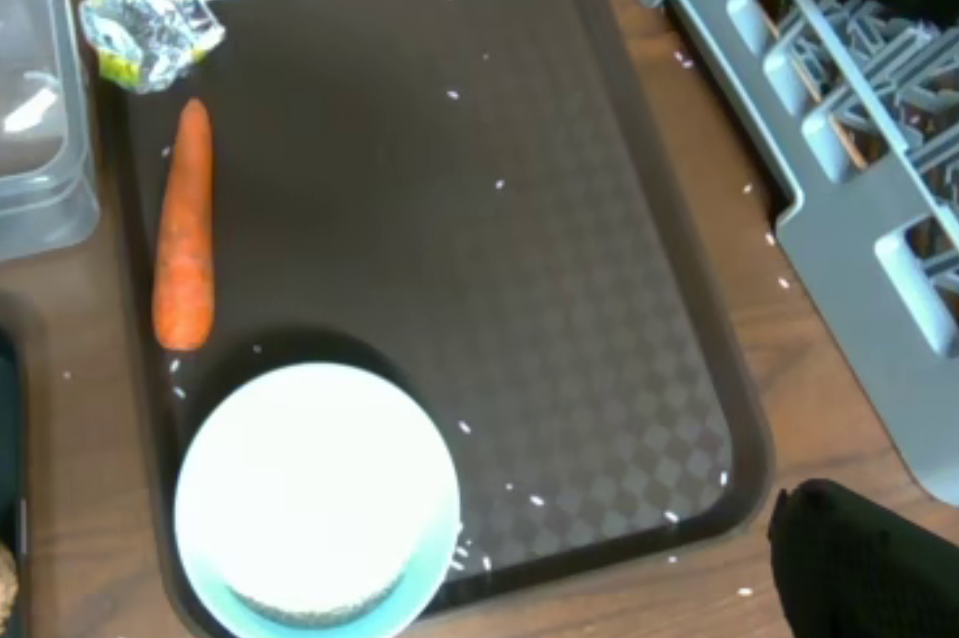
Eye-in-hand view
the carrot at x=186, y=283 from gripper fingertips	13 in
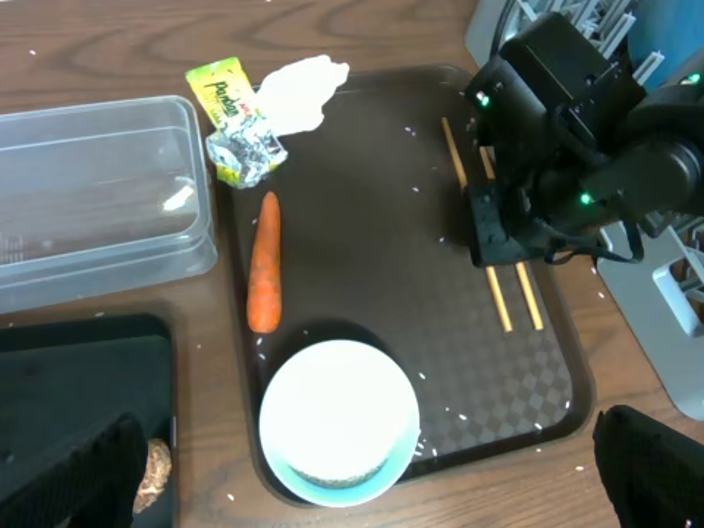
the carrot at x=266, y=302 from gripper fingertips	13 in
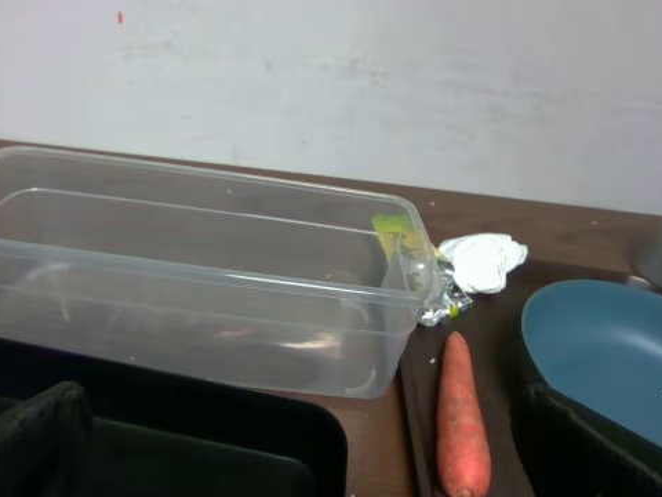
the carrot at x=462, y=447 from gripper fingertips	8 in
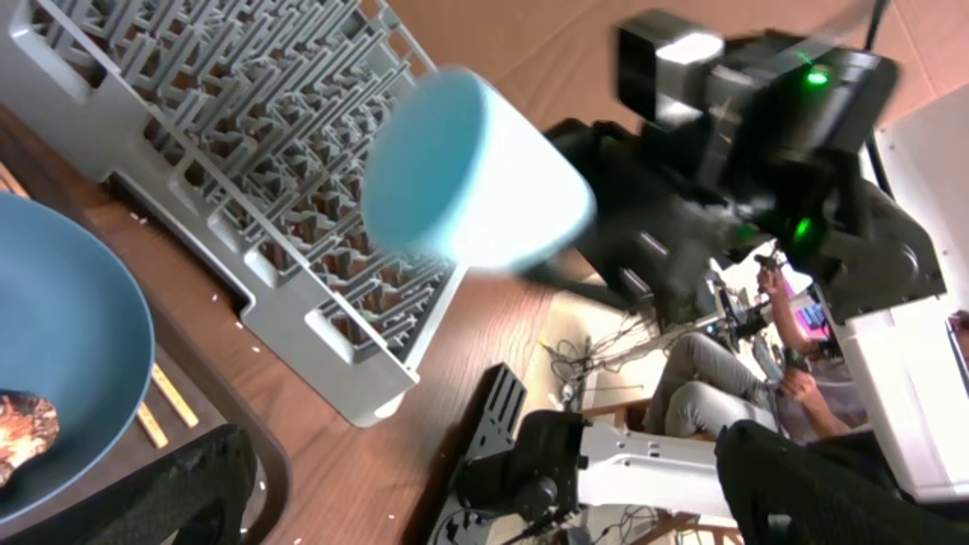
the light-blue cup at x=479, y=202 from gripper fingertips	4 in
